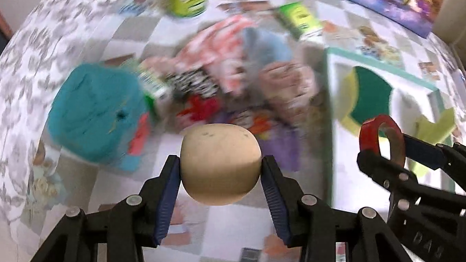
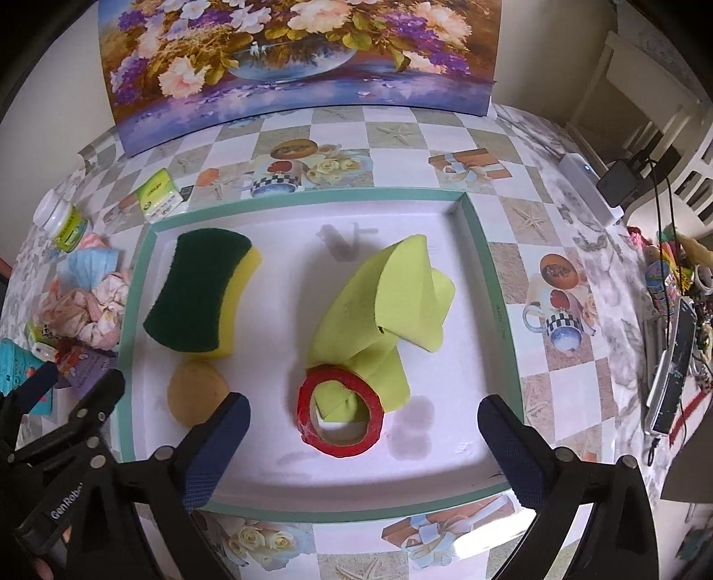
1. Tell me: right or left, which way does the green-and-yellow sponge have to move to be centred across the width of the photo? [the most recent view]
right
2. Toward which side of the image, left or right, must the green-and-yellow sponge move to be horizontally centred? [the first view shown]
left
